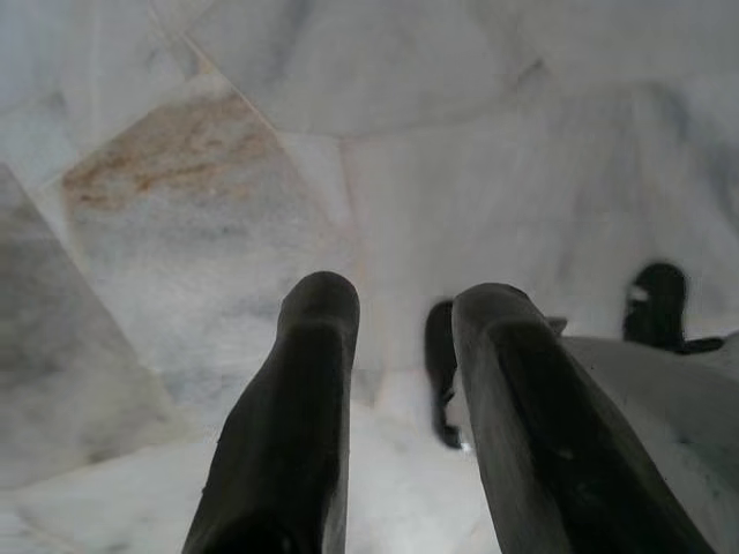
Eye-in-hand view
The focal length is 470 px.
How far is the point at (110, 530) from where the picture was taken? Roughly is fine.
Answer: roughly 64 centimeters
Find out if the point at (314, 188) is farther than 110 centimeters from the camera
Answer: no
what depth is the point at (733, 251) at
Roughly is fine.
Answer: roughly 61 centimeters
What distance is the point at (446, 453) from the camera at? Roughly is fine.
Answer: roughly 63 centimeters
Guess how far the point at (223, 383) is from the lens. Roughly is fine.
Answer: roughly 62 centimeters
